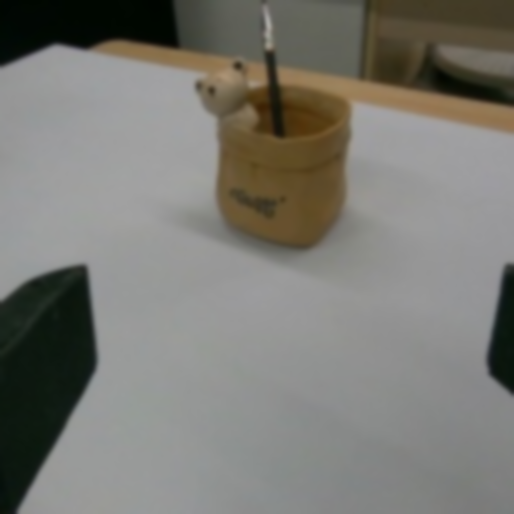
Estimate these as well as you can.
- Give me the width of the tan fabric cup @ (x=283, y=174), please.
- roughly 7.3cm
